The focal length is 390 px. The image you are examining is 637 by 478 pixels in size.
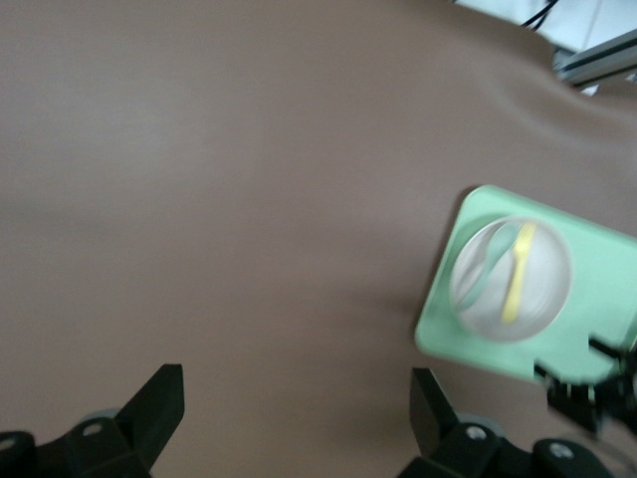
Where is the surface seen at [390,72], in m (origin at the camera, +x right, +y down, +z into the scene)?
(0.096, -0.239, 0.537)

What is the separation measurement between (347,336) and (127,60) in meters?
0.479

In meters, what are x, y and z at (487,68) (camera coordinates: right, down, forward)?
(0.240, -0.254, 0.555)

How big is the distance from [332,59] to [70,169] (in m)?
0.376

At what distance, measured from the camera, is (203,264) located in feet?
1.753

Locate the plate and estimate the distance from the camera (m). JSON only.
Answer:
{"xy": [478, 300], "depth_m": 0.595}

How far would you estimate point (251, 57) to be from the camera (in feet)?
1.668

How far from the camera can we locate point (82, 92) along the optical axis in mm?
486

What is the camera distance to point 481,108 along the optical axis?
0.562 m

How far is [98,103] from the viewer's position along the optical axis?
490 mm

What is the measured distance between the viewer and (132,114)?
0.497 m

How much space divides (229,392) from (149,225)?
10.47 inches

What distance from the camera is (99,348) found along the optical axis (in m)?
0.530

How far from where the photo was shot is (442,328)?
23.49 inches

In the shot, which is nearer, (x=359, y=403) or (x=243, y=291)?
(x=243, y=291)

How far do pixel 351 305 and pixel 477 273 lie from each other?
0.655ft

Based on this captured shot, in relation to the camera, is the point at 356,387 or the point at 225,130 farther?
the point at 356,387

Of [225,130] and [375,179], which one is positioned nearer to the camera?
[225,130]
